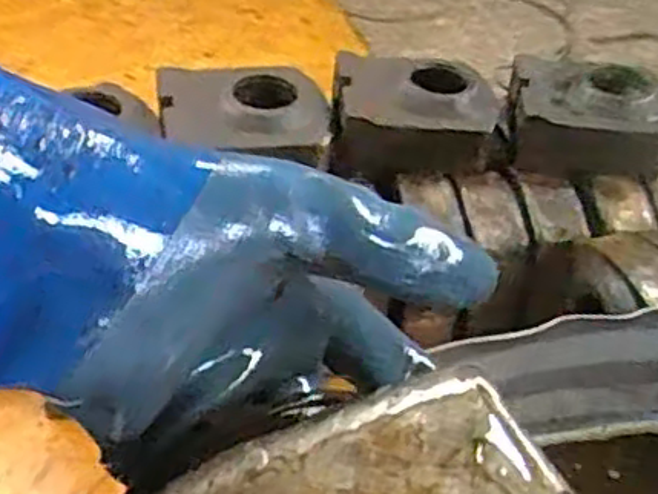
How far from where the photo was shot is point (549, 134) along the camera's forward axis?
102.7 cm

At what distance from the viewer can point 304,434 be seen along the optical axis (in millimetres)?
249

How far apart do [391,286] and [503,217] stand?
2.428 feet

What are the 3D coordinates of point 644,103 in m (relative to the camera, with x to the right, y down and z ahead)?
(0.367, -0.167, 1.039)

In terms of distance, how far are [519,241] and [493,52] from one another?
991 mm

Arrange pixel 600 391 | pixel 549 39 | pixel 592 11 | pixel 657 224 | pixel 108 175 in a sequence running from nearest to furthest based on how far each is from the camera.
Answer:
pixel 108 175, pixel 600 391, pixel 657 224, pixel 549 39, pixel 592 11

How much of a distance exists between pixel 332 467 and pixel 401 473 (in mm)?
19

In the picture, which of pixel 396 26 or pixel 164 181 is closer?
pixel 164 181

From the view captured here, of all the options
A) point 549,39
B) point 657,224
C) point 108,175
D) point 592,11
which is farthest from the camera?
point 592,11

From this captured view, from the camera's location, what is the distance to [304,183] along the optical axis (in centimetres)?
25.1

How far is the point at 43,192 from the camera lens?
23.7 cm

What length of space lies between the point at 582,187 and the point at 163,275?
86.4 centimetres

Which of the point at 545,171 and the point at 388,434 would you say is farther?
the point at 545,171

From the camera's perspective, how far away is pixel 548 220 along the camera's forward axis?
97.8cm

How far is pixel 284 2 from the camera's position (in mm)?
1998

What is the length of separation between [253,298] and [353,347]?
0.063 metres

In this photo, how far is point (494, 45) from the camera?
1874 millimetres

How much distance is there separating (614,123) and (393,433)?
2.822 ft

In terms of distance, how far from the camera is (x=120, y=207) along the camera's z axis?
9.60 inches

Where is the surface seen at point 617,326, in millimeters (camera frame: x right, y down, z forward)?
(154, 42, 478)

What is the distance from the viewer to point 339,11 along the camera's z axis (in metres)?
1.930

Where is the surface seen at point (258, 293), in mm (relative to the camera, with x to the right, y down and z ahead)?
(-21, 14, 267)

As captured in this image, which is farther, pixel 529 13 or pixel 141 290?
pixel 529 13
